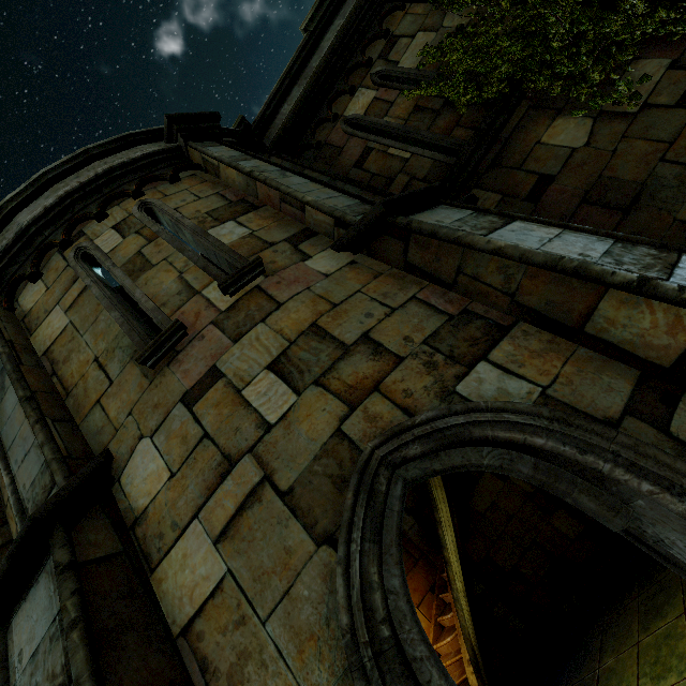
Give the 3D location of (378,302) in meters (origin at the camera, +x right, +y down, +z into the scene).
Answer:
(0.33, -0.37, 3.12)

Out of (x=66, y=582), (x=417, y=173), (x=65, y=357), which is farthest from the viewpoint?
(x=417, y=173)

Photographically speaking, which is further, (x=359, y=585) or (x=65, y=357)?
(x=65, y=357)

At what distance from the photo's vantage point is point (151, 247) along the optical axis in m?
4.18

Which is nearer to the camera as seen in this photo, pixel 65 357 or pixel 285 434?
pixel 285 434

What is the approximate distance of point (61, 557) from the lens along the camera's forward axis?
2.12 m

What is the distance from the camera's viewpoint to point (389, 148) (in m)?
5.64

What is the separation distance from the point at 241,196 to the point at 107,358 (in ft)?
9.03

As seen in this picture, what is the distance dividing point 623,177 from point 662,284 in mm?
2709

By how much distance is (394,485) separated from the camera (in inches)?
87.9

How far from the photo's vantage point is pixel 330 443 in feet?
7.68

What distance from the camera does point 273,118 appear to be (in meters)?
6.96

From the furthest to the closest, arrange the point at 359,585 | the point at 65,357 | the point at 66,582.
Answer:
the point at 65,357 > the point at 66,582 > the point at 359,585

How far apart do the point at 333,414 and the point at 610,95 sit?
5.11 metres

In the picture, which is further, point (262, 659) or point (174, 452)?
point (174, 452)

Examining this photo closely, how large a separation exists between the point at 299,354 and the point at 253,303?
0.86 metres

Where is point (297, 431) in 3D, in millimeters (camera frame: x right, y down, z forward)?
(-327, 634, 2459)

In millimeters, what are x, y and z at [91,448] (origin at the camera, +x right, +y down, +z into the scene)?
(-2334, 981, 3186)

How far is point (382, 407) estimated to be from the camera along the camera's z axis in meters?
2.40

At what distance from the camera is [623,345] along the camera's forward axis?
2.35 m

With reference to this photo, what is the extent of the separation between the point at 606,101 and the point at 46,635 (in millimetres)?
7010

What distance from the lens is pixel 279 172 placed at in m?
4.77

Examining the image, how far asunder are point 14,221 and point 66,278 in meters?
1.61
